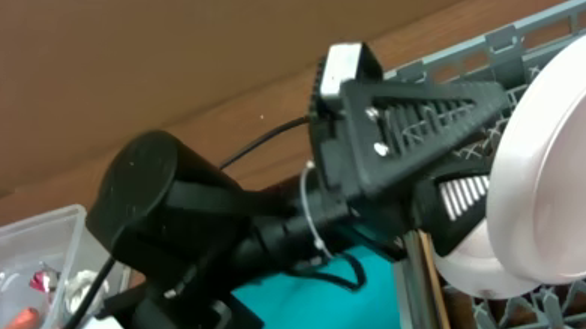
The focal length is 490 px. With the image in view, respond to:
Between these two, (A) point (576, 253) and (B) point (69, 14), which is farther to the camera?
(B) point (69, 14)

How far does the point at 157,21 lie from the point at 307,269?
0.512 meters

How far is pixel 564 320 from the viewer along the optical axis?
1.276 ft

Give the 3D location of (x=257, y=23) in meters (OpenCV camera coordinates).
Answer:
(-0.047, -0.196, 0.699)

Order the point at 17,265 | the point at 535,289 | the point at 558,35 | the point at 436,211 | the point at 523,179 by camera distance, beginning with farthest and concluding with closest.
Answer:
the point at 17,265 → the point at 558,35 → the point at 535,289 → the point at 436,211 → the point at 523,179

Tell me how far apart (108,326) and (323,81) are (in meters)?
0.197

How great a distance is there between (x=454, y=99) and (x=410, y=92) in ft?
0.072

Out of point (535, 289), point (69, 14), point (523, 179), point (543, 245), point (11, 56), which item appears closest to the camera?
point (523, 179)

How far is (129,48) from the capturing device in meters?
0.736

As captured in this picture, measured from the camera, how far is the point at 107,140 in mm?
896

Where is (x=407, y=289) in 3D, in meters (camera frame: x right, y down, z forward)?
(0.096, 0.104, 0.394)

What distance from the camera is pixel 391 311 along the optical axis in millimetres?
485

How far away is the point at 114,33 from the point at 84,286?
13.77 inches

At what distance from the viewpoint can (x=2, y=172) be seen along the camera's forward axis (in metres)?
0.972

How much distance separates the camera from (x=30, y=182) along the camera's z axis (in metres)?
0.998

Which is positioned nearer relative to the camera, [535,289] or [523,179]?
[523,179]

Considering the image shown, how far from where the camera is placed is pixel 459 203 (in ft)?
1.013

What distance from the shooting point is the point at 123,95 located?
0.807 metres

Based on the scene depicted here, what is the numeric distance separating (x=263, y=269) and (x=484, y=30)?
0.480 m

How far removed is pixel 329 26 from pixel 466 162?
0.439 meters

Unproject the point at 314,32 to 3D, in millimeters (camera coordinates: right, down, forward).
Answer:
(33, -188, 710)

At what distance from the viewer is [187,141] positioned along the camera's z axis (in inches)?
32.03

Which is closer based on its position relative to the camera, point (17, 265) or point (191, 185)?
point (191, 185)
